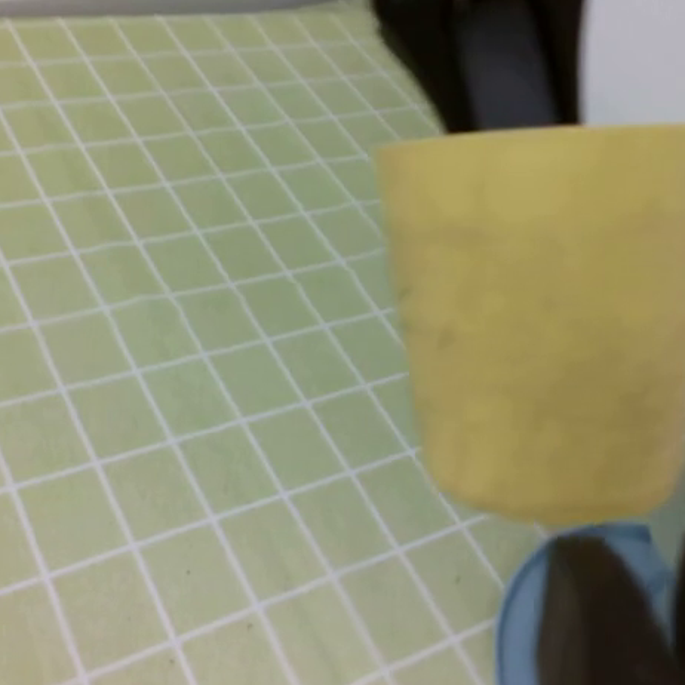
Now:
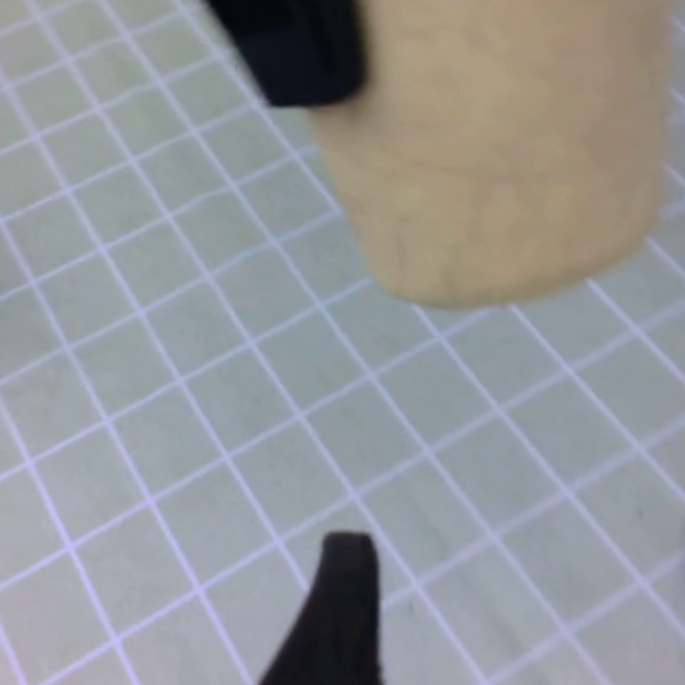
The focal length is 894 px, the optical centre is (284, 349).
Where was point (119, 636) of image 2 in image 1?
out of view
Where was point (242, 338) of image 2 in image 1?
[128, 366]
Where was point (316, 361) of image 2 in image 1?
[194, 399]
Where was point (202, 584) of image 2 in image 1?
[49, 573]
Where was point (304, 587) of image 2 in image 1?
[153, 593]
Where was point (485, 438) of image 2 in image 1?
[335, 493]
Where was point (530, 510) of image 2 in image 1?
[365, 560]
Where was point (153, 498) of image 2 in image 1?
[15, 486]
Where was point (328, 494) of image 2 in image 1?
[188, 513]
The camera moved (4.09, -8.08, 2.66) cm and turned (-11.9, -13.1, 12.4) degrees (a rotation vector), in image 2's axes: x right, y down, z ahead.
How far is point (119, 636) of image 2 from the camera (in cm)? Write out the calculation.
In image 1: out of view, so can't triangulate
Depth ≈ 38.8 cm
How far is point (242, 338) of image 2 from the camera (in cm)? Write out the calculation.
In image 1: (128, 366)
Lens distortion: small
Corrected for the turn = (128, 366) rotated by (11.9, 13.1, -12.4) degrees = (319, 191)
Shift in y = 191 - 338 = -147 px
Pixels from centre = 191 - 349 = -158 px
Depth = (focal length · move down - pixels from centre · move ahead) / shift = (894 · (-8.08) - (-158) · 2.66) / (-147) = (-7223.52 - (-420.28)) / (-147) = -6803.24 / (-147) = 46.3 cm
